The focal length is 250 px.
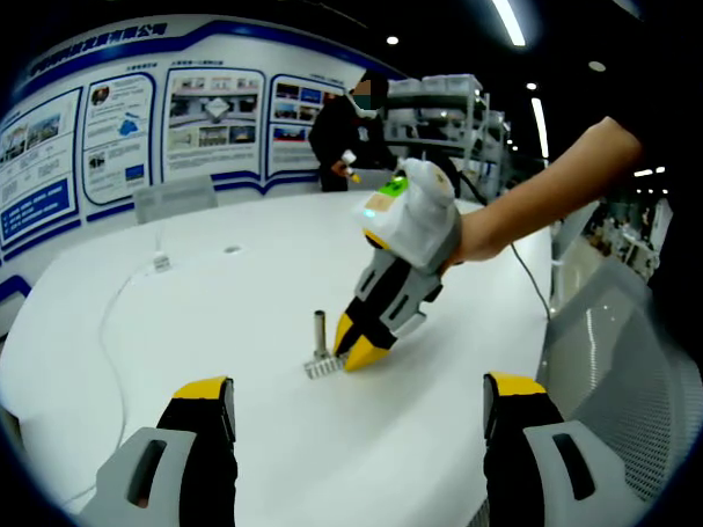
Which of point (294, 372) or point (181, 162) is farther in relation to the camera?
point (181, 162)

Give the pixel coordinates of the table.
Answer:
(255,293)

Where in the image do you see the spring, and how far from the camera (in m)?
(321, 366), 0.236 m

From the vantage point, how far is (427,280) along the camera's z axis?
0.662 ft

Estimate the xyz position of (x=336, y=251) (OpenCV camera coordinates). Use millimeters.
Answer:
(-33, -26, 541)

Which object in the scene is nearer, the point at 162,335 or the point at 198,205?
the point at 162,335

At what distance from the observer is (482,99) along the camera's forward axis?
1965 mm

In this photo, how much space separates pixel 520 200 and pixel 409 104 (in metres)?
3.045

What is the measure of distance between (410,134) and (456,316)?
237.2 centimetres

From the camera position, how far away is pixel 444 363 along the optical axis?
25.2 centimetres

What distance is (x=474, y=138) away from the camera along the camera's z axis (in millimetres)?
2082

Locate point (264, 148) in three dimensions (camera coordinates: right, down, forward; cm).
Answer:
(-82.5, -108.5, 204.4)

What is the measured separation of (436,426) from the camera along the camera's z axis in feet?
0.577

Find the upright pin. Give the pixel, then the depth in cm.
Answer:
(321, 328), 23.7 cm

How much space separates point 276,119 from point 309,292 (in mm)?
2253

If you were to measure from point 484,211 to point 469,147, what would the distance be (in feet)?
6.779

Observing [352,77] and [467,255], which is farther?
[352,77]

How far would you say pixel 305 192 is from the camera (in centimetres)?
255.5

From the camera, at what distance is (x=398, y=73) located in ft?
9.104

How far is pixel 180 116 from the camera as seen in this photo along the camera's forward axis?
1.363 metres
